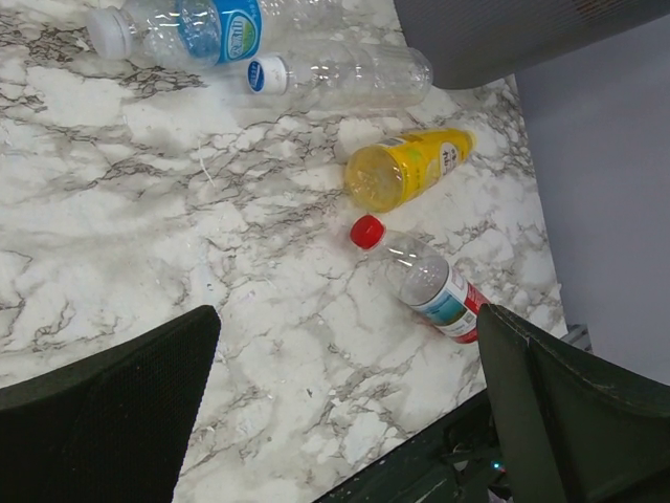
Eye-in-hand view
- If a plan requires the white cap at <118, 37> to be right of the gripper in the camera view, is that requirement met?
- no
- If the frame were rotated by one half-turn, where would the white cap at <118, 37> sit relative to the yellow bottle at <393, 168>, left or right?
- right
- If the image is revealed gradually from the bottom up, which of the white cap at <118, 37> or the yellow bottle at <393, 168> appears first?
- the yellow bottle
